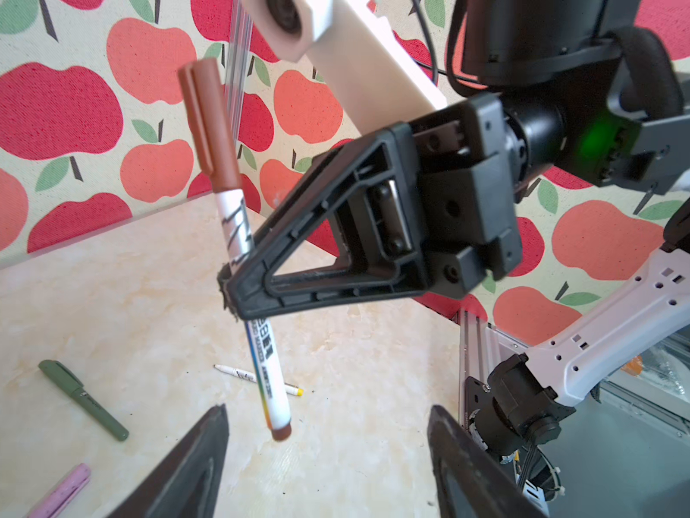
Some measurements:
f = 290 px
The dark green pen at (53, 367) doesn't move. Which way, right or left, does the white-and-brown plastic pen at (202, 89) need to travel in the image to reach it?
left

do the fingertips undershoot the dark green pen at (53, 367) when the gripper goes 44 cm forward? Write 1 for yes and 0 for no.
0

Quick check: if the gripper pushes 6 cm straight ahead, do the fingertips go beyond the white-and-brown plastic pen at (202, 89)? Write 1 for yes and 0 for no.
1

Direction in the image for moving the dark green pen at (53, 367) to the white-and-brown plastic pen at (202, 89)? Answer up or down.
up

